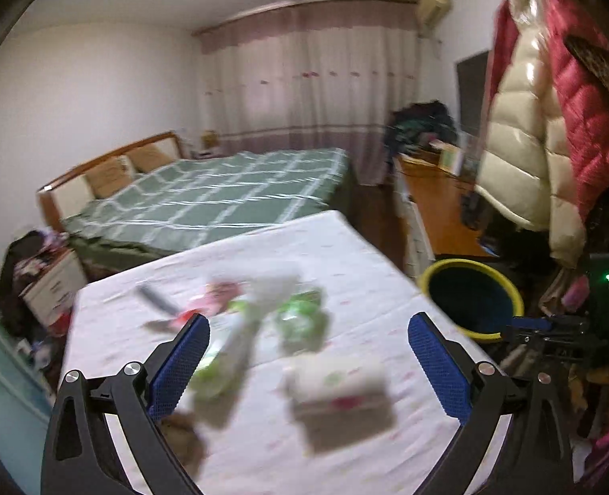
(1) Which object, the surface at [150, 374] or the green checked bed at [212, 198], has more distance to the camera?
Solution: green checked bed at [212, 198]
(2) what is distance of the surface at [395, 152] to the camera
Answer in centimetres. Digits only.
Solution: 206.8
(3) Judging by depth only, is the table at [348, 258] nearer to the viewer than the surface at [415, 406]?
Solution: nope
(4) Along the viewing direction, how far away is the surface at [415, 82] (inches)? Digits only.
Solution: 88.3
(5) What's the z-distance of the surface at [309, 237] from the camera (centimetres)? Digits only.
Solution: 49.5
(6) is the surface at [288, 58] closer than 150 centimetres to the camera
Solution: nope
